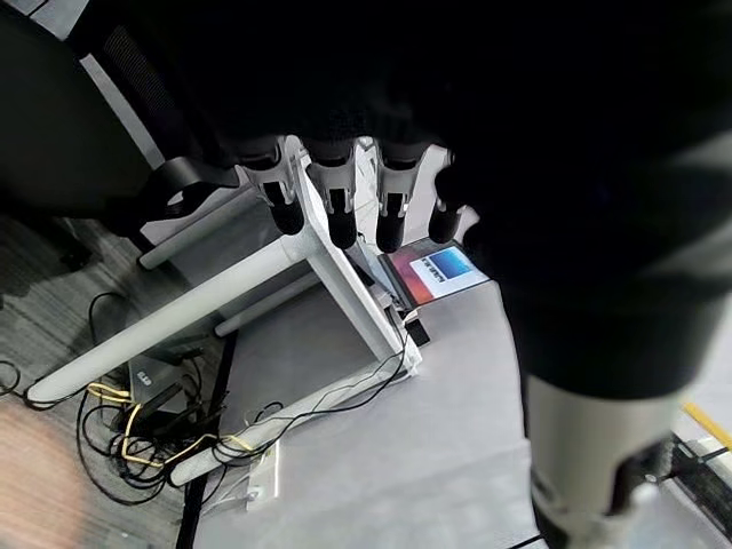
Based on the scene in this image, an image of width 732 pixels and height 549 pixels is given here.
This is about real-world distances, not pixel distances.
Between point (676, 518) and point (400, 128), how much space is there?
2.087ft

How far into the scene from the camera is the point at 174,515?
2.929 ft

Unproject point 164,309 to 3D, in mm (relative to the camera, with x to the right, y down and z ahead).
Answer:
(-404, 25, 694)

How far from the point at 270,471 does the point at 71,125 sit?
78.9 cm

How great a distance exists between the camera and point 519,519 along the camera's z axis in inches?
21.09

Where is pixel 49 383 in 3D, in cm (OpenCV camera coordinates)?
(-65.5, 17.7, 72.5)

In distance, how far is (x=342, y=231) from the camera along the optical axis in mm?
169

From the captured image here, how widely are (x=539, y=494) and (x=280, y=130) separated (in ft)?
0.364

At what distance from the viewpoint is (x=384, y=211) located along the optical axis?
15.7 cm

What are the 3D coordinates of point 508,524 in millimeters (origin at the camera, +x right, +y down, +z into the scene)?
(203, 342, 538)

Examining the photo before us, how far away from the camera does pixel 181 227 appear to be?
1.238 m

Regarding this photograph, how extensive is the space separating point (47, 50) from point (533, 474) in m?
0.959

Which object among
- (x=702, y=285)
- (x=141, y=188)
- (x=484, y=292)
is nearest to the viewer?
(x=702, y=285)

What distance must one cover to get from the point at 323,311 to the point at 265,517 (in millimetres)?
589

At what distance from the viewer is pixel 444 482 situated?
2.044 feet

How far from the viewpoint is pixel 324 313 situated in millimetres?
1153

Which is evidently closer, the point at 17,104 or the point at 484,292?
the point at 17,104

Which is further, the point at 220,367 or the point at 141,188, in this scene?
the point at 220,367

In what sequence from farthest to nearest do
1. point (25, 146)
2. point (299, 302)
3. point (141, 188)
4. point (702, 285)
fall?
point (299, 302)
point (141, 188)
point (25, 146)
point (702, 285)

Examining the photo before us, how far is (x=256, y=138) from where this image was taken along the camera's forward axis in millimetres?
79

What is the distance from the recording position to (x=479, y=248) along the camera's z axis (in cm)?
7.1

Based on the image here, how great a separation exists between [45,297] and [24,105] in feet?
1.514
